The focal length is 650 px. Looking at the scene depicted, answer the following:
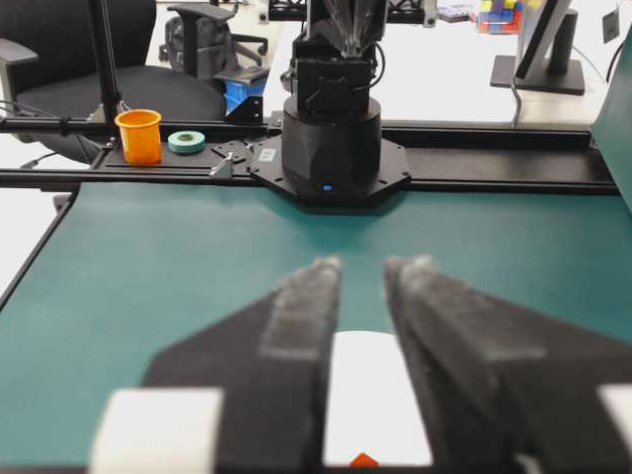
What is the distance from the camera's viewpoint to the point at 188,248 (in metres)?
0.68

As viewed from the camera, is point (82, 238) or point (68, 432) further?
point (82, 238)

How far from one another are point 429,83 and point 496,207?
1.422 ft

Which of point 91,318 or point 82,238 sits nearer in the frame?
point 91,318

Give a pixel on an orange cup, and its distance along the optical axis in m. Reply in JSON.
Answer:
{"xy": [139, 136], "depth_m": 0.785}

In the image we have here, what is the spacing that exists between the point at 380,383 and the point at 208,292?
0.21 meters

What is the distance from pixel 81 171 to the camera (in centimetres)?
78.3

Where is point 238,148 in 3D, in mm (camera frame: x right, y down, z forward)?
(-101, -114, 846)

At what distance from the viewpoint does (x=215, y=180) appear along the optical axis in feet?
2.56

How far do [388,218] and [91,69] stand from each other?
1.30 m

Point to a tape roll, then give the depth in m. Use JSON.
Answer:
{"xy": [185, 142], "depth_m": 0.837}

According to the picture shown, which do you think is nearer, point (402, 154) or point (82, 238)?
point (82, 238)

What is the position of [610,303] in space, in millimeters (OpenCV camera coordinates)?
(282, 64, 627)

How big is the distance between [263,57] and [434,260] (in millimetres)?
2461

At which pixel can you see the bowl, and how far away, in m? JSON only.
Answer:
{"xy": [375, 398], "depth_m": 0.492}

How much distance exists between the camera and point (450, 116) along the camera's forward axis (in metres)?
1.01

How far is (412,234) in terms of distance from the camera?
28.33 inches

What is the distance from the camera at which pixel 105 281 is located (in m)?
0.63

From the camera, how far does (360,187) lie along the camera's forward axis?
73.3 cm

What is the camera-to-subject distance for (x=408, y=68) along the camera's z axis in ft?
3.95
